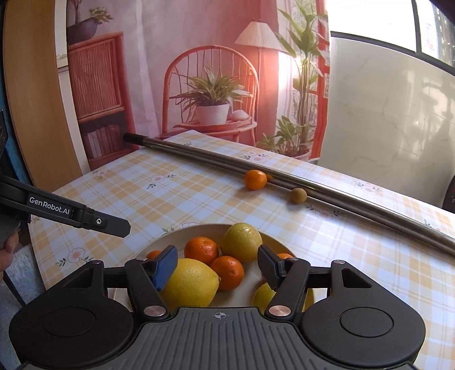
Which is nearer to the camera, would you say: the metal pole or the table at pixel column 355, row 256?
The table
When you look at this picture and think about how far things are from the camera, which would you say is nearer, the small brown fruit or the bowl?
The bowl
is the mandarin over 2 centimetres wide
Yes
